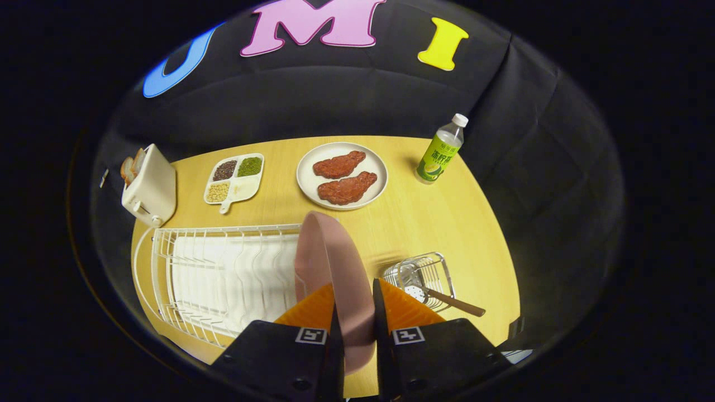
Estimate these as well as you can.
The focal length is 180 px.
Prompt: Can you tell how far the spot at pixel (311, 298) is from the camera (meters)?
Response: 0.103 m

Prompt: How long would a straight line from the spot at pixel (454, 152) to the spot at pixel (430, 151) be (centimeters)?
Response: 5.4 cm

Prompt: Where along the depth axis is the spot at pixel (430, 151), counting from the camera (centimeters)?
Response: 35.7 cm

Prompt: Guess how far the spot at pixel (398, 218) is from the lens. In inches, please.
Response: 14.6 in

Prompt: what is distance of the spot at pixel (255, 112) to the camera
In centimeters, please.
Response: 39.3 cm

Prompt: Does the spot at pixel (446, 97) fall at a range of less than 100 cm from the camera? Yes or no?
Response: yes

